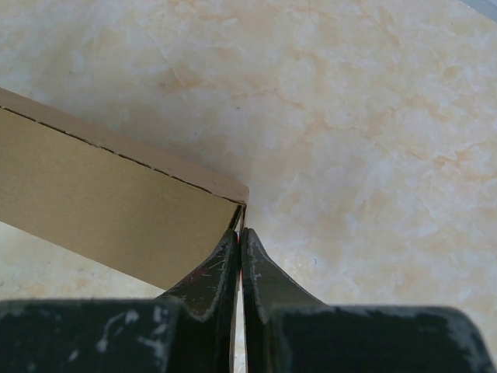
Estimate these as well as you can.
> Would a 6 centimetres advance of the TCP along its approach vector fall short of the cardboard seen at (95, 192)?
no
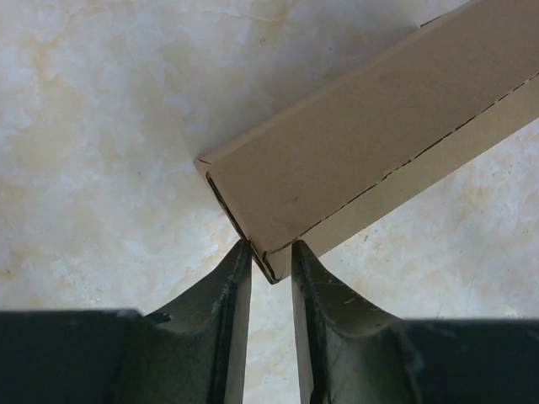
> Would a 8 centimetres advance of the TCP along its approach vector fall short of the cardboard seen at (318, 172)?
no
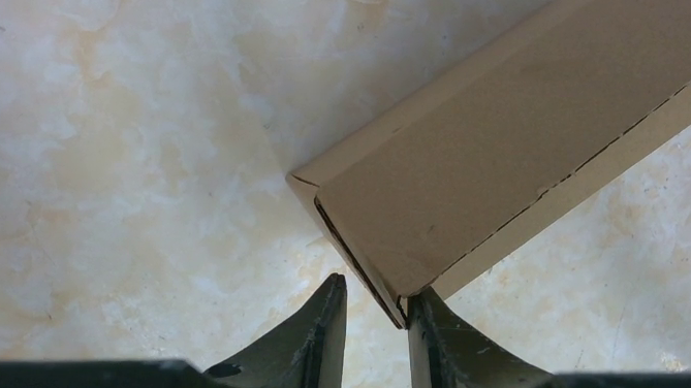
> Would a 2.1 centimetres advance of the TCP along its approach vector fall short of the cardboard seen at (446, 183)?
yes
